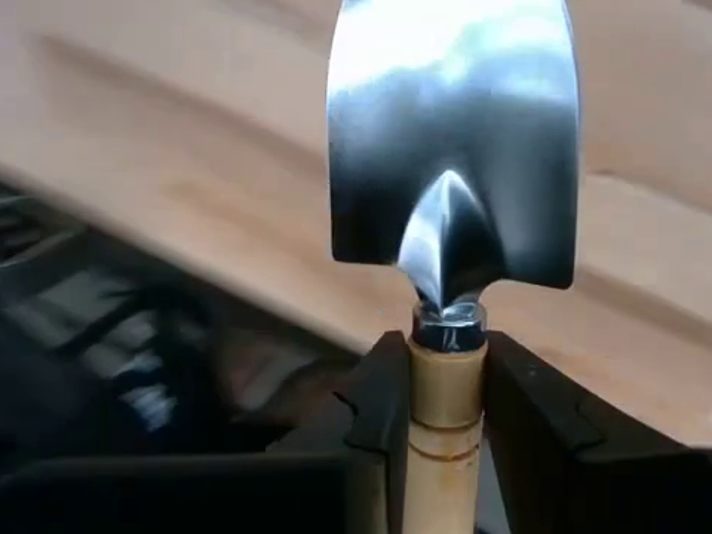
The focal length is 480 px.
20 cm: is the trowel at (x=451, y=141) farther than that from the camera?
No.
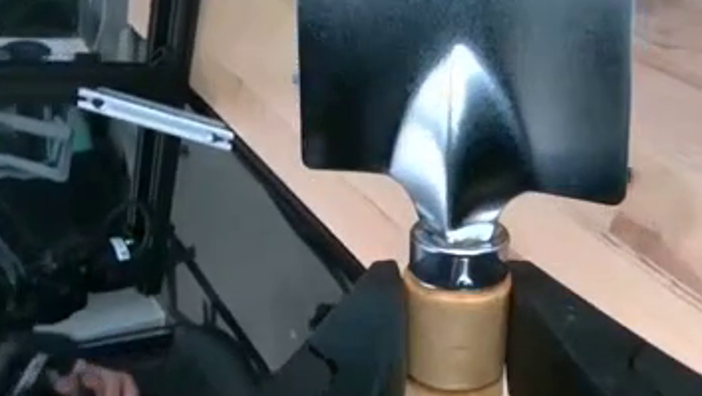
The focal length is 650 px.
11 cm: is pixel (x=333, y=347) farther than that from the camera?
No.
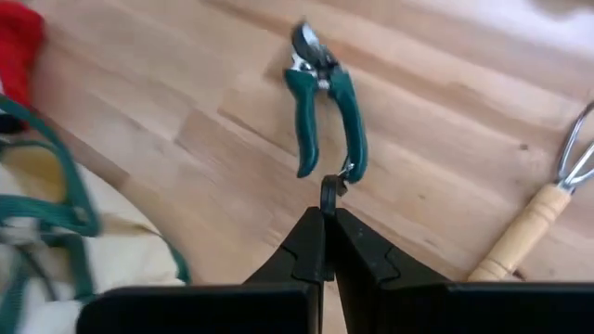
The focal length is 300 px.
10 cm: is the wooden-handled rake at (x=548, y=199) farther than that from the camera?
Yes.
